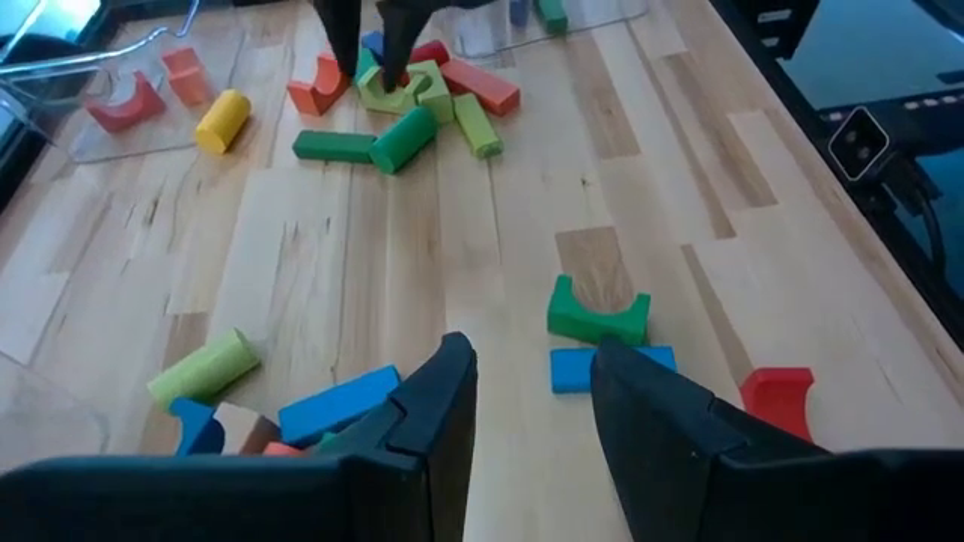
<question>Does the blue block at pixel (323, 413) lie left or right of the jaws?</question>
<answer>Left.</answer>
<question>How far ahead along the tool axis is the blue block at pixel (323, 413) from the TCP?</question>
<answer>6.1 inches.</answer>
